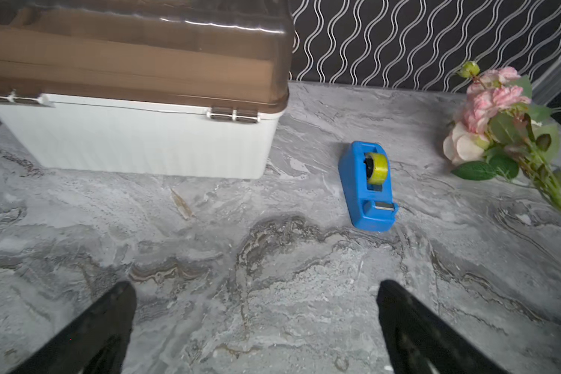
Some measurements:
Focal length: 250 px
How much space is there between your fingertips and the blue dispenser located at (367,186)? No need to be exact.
My estimate: 30 centimetres.
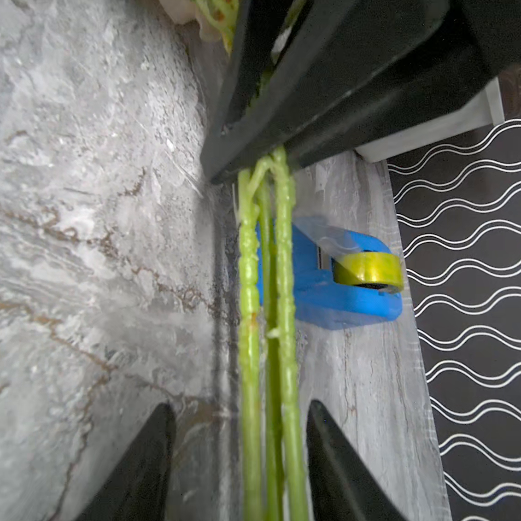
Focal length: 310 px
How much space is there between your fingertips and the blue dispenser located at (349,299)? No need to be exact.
My estimate: 12 centimetres.
